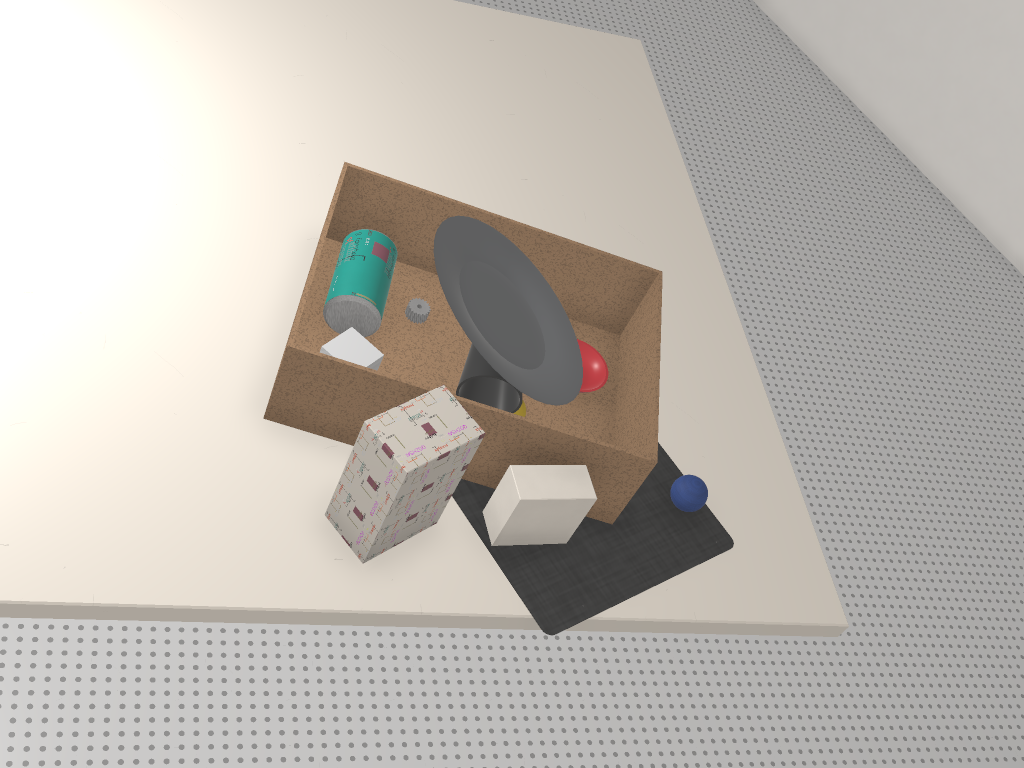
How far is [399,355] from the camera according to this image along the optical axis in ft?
4.788

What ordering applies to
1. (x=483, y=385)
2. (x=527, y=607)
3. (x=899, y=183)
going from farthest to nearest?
(x=899, y=183) → (x=483, y=385) → (x=527, y=607)

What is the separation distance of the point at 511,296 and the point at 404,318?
0.140 metres

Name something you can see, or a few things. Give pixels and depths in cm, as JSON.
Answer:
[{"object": "box", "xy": [539, 504], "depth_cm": 129.1}, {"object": "can", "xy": [361, 282], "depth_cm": 141.8}]

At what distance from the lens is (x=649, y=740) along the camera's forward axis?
209.7 centimetres

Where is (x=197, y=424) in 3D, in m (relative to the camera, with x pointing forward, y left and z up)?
(1.307, 0.324, -0.042)

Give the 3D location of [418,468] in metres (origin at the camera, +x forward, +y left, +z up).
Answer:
(1.166, 0.086, -0.078)

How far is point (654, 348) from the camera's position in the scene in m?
1.449

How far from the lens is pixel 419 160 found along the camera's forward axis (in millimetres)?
1699

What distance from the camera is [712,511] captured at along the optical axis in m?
1.479

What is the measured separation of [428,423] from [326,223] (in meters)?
0.306

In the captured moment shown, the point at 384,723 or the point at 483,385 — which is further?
the point at 384,723

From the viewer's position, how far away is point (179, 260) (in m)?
1.440

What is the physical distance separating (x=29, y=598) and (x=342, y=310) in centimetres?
46.2

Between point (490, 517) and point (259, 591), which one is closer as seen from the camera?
point (259, 591)

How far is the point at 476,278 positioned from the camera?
4.592ft

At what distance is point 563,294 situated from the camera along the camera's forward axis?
1.569 m

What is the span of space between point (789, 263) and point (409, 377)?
1.835 metres
